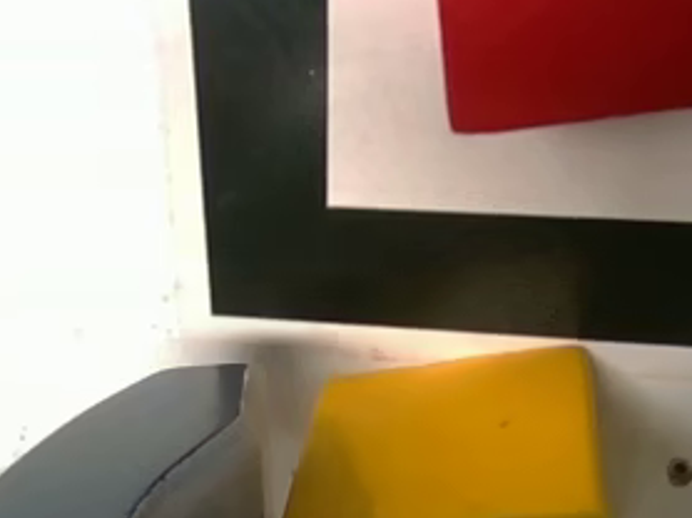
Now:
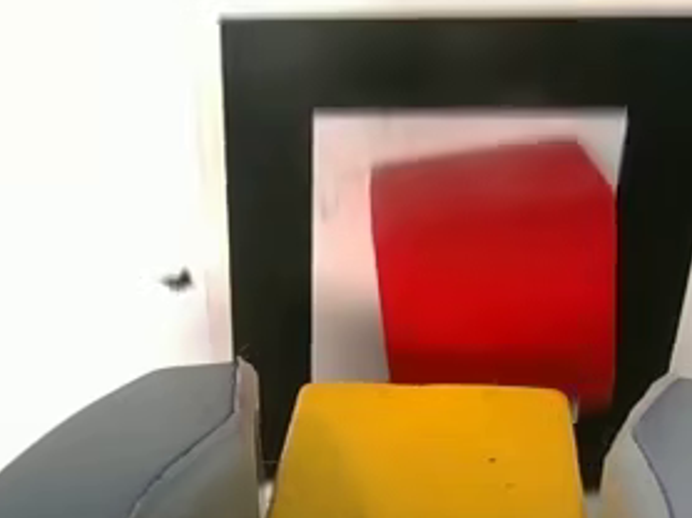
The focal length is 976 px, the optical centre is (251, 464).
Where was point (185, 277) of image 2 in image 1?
out of view
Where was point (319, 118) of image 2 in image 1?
out of view
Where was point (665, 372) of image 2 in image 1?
out of view
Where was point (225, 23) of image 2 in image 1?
out of view
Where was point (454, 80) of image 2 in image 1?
out of view
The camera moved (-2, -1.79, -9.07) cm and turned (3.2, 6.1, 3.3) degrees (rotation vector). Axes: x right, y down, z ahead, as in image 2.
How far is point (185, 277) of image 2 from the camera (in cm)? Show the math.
In image 1: out of view, so can't triangulate
Depth by eye: about 21.5 cm
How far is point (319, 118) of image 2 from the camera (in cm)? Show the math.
In image 1: out of view, so can't triangulate
Depth by eye: about 19.4 cm
